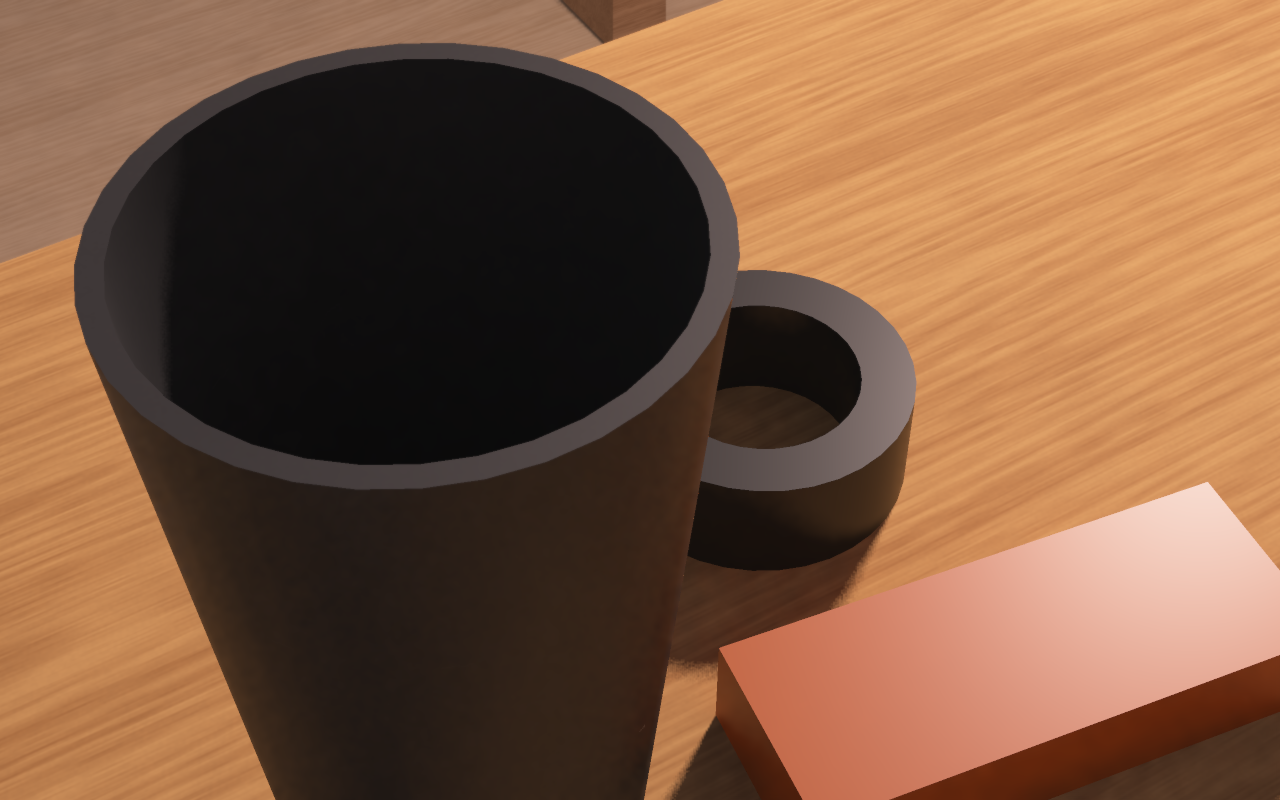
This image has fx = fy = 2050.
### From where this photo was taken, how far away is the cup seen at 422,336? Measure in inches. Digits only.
10.2

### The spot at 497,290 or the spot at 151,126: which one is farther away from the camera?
spot at 151,126

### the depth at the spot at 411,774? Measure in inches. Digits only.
9.1

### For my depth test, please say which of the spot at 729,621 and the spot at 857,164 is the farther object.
spot at 857,164

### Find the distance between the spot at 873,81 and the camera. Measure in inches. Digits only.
16.1

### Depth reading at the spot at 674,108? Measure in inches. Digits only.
15.9

